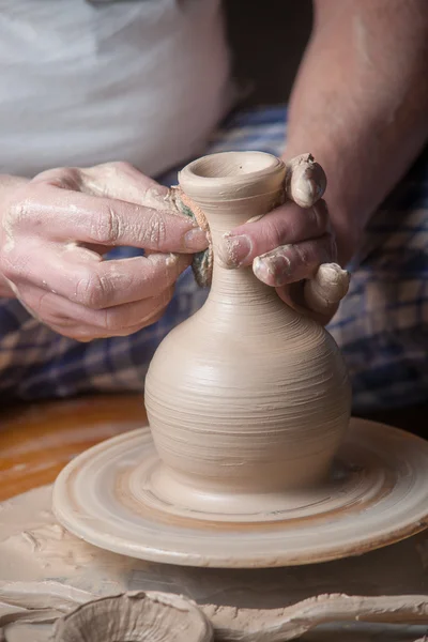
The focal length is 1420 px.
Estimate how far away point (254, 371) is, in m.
0.70
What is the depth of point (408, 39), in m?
0.97
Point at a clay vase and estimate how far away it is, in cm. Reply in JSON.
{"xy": [242, 373], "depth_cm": 70.1}
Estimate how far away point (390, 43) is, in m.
0.96
